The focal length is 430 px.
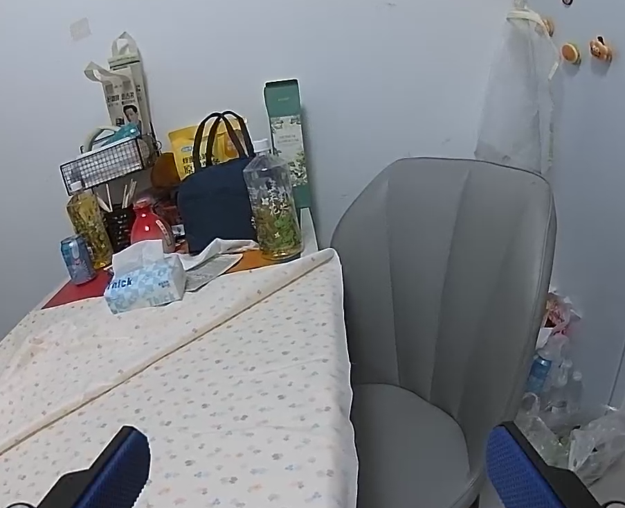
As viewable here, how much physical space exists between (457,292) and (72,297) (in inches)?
32.36

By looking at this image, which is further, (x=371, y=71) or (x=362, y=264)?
(x=371, y=71)

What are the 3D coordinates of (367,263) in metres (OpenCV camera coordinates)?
(0.110, 0.019, 0.842)

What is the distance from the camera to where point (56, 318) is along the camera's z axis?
757 mm

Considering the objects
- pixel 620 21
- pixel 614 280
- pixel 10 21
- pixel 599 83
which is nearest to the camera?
pixel 620 21

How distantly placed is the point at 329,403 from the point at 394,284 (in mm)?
434

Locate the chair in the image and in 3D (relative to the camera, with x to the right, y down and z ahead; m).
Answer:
[444, 315], at (0.243, 0.110, 0.750)

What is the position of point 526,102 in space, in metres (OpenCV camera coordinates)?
(0.633, -0.470, 1.108)

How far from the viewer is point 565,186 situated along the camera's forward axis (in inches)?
41.82

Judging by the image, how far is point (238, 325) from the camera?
61.6 cm

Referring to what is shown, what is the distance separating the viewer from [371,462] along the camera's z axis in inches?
26.88

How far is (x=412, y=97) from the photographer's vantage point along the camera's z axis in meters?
1.149

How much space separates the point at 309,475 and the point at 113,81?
3.565 feet

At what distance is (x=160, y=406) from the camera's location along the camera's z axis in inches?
18.21

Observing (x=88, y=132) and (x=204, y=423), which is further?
(x=88, y=132)

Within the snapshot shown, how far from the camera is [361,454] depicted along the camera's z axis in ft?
2.311

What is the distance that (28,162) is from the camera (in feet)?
3.812

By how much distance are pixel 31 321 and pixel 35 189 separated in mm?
632
